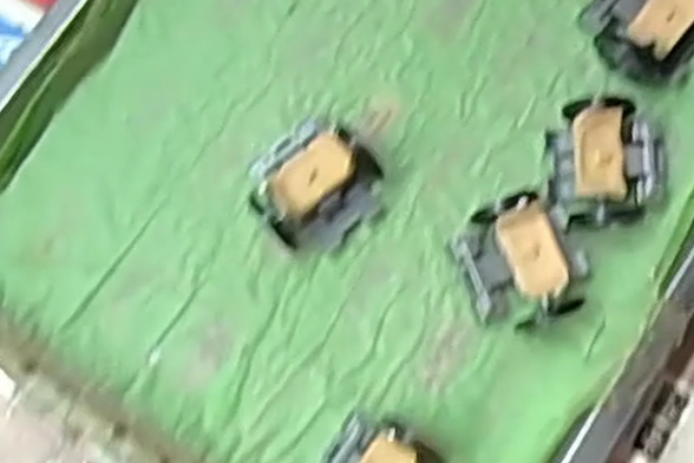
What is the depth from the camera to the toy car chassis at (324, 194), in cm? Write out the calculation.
Opposite edges: (269, 229), (367, 146)
Actual size across the line of sight: about 4.8 cm
Size in pixels = sqrt((367 - 269)^2 + (229 - 146)^2) = 128 px
Focal length: about 940 px
Depth = focal length * actual size / size in pixels = 940 * 4.8 / 128 = 35.2 cm
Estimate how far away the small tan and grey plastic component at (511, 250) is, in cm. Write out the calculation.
Opposite edges: (505, 197), (549, 318)
Actual size across the line of sight: about 4.7 cm
Size in pixels = sqrt((549 - 505)^2 + (318 - 197)^2) = 129 px
Depth = focal length * actual size / size in pixels = 940 * 4.7 / 129 = 34.2 cm
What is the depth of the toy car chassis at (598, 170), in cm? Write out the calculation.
Opposite edges: (604, 97), (604, 227)
Actual size across the line of sight: about 4.9 cm
Size in pixels = 227 - 97 = 130 px
Depth = focal length * actual size / size in pixels = 940 * 4.9 / 130 = 35.4 cm
